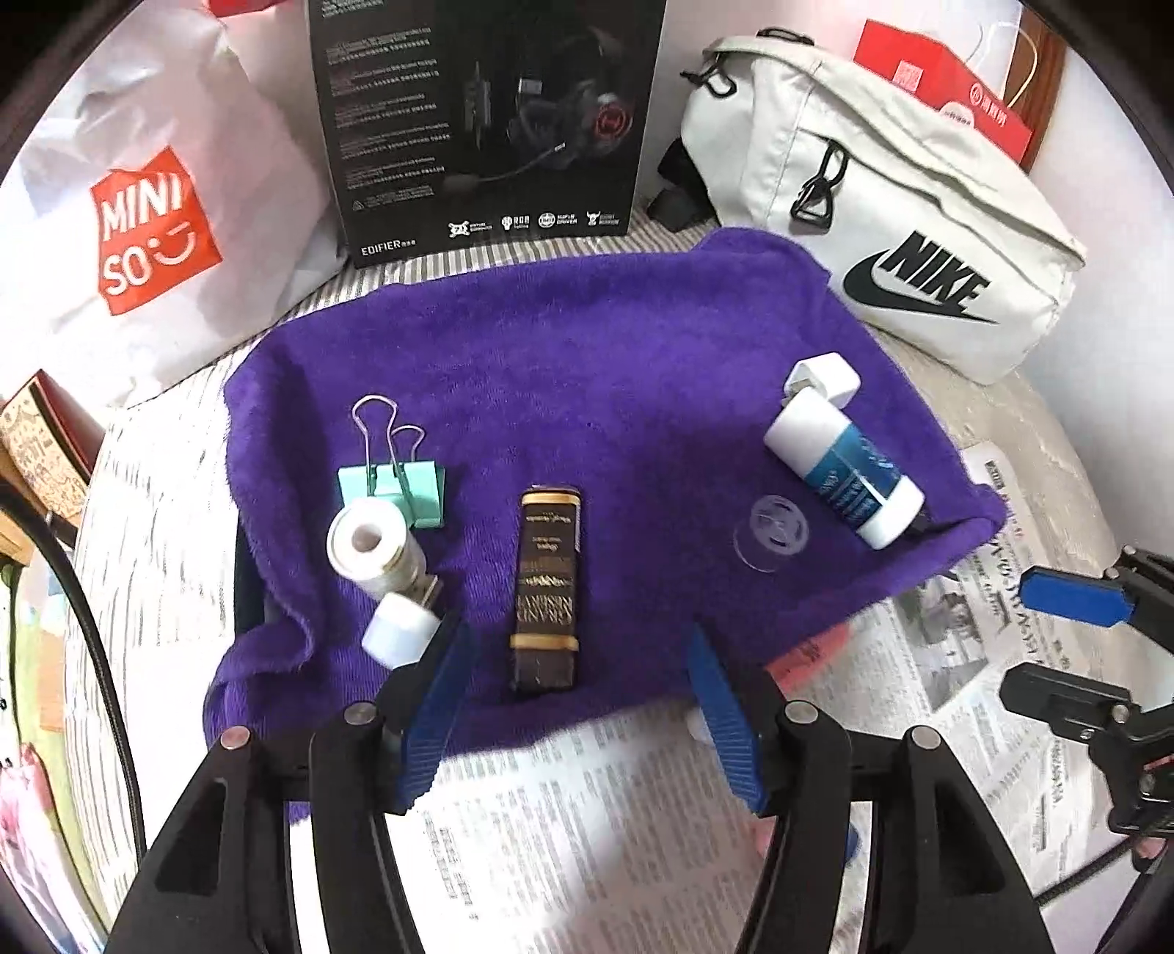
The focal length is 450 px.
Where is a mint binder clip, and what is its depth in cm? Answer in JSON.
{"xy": [400, 489], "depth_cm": 16.4}
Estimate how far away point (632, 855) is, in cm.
12.4
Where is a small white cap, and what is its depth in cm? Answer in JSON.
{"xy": [400, 632], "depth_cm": 13.4}
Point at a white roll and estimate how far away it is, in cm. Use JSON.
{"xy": [371, 555], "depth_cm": 13.6}
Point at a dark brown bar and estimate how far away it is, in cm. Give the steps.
Position in the image: (547, 591)
Opposite edges: (514, 592), (578, 593)
Span in pixels = √((578 - 514)² + (593 - 592)²) = 64 px
Actual span ≈ 2.2 cm
Depth = focal length · actual span / span in pixels = 450 · 2.2 / 64 = 15.5 cm
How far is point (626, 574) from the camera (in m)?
0.17
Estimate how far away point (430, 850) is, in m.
0.12
